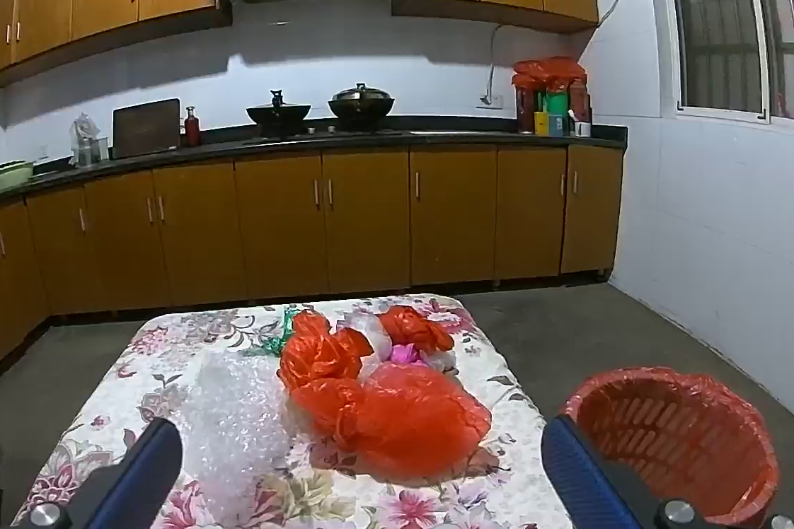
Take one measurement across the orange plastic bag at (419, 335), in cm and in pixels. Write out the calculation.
Actual size ≈ 8.4 cm
Opposite edges: (383, 313), (442, 350)
Size in pixels = √((442 − 383)² + (350 − 313)²) = 70 px
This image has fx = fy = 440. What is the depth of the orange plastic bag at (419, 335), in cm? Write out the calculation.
Depth = focal length × actual size / size in pixels = 440 × 8.4 / 70 = 52.8 cm
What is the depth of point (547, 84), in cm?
202.8
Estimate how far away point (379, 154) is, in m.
1.782
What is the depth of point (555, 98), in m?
2.048
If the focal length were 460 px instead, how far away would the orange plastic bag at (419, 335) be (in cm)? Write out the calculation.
Depth = focal length × actual size / size in pixels = 460 × 8.4 / 70 = 55.2 cm
